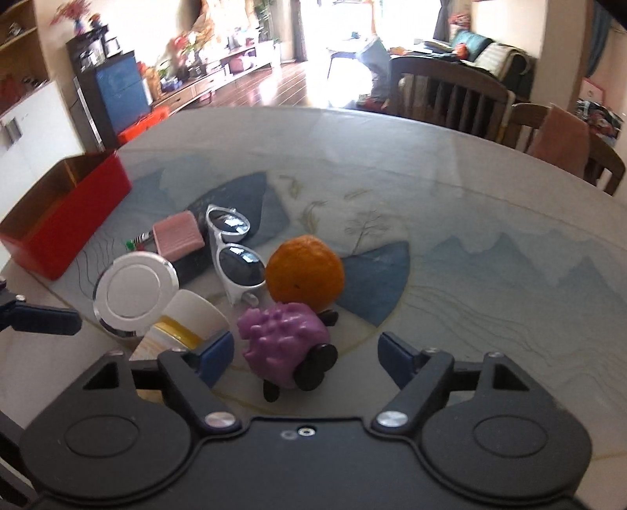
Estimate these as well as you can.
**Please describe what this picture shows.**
A black robotic gripper is positioned over a table with a mountain design, on which an orange, a purple toy, white-framed sunglasses, a red container and several other small items rest, with a living area in the background.

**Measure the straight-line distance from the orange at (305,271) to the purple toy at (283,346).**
5.1 centimetres.

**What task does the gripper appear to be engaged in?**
Apparently reaching towards small objects on a table

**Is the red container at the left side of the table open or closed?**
Open at the top

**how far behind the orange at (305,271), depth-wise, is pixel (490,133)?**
63.8 centimetres.

